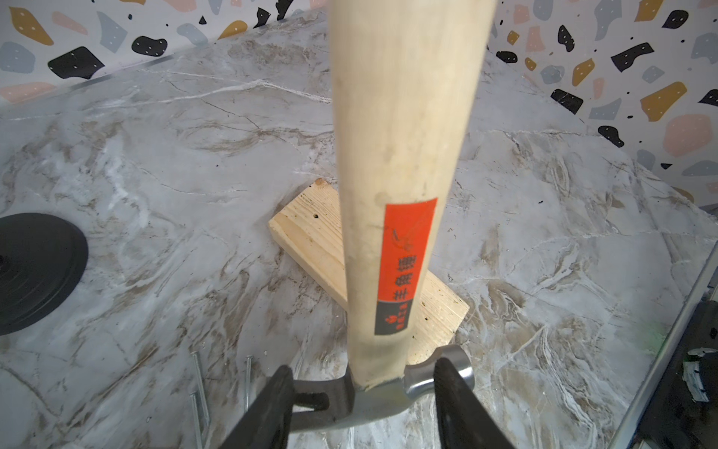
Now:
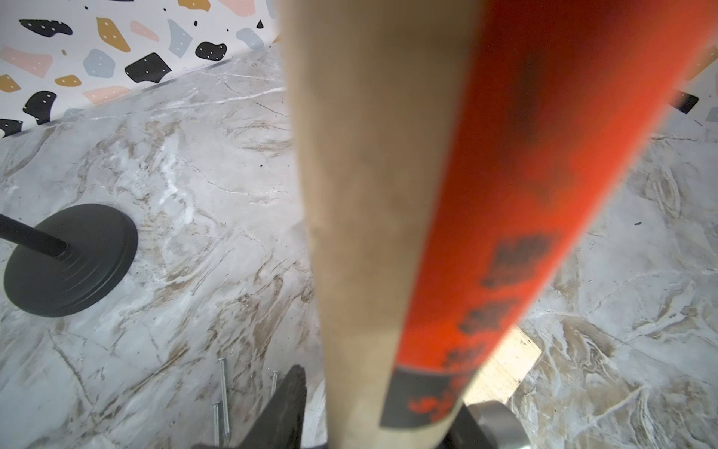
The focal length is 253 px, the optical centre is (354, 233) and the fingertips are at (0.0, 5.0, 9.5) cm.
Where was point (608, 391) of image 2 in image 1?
[521, 333]
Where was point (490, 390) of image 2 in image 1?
[432, 341]
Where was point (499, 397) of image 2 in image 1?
[438, 346]
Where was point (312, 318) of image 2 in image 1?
[280, 304]
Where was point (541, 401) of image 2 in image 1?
[473, 348]
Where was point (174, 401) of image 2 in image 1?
[148, 398]
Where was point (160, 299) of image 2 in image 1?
[121, 304]
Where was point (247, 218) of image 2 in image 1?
[207, 218]
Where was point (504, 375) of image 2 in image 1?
[442, 329]
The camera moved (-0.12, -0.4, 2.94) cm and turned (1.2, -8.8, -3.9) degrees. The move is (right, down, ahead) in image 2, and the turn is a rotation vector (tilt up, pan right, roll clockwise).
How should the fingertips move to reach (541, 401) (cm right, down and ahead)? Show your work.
In image 1: (473, 348)
Lens distortion: small, but non-square pixels can throw off triangulation
Depth ≈ 20.8 cm
Right of the camera ≈ 15.5 cm
Down from the camera ≈ 12.9 cm
From the fingertips = (right, down, depth) - fingertips = (15.5, 12.9, 20.8) - (0.0, 5.0, 9.5) = (15.5, 7.9, 11.3) cm
If I closed now, would that point be between the fingertips? no
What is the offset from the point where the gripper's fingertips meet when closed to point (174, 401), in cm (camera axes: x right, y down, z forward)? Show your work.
In image 1: (148, 398)
Lens distortion: small
Without the rotation = (148, 398) rotated by (-1.2, 8.8, 3.9) degrees = (194, 376)
Disparity in y = 376 - 401 = -25 px
Pixels from centre = 376 - 233 = 143 px
Depth = (focal length * move down - pixels from centre * move ahead) / disparity = (253 * (-0.4) - 143 * 2.94) / (-25) = (-101.2 - 420.42) / (-25) = -521.62 / (-25) = 20.9 cm
Right of the camera ≈ -15.0 cm
Down from the camera ≈ 13.0 cm
From the fingertips = (right, down, depth) - fingertips = (-15.0, 13.0, 20.9) - (0.0, 5.0, 9.5) = (-15.0, 8.0, 11.4) cm
If I closed now, would that point be between the fingertips? no
